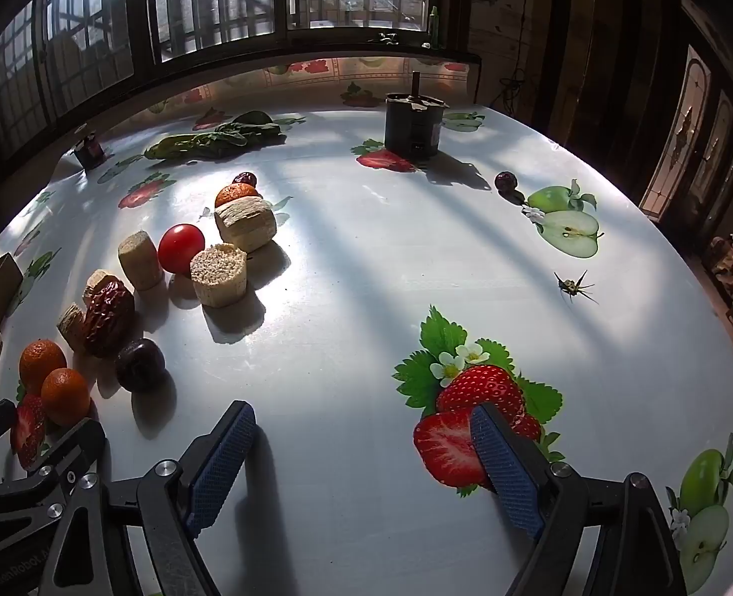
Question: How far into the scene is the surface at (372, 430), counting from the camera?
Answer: about 112 millimeters

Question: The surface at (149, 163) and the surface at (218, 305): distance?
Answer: about 351 millimeters

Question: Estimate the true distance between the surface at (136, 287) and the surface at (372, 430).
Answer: about 168 millimeters

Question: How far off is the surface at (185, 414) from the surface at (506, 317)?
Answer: about 165 millimeters

